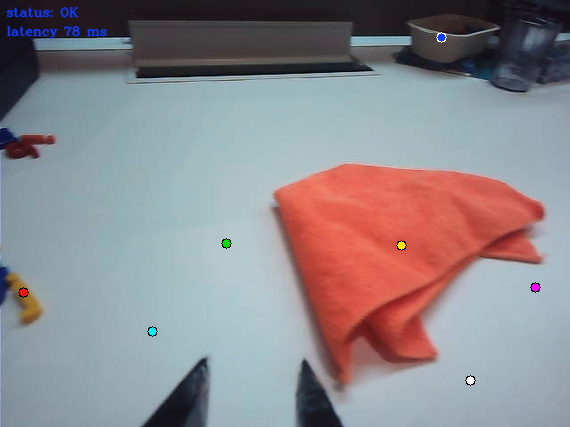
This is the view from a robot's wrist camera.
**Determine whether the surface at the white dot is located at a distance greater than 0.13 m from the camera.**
Yes.

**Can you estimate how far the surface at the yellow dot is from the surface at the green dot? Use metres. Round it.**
0.13 m.

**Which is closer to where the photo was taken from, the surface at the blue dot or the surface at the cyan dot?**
The surface at the cyan dot.

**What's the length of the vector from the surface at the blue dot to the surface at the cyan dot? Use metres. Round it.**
0.63 m.

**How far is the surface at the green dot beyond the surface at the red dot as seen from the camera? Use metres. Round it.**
0.06 m.

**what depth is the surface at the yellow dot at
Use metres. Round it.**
0.29 m.

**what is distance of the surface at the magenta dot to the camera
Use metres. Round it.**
0.30 m.

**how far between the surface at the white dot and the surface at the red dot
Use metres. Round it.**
0.27 m.

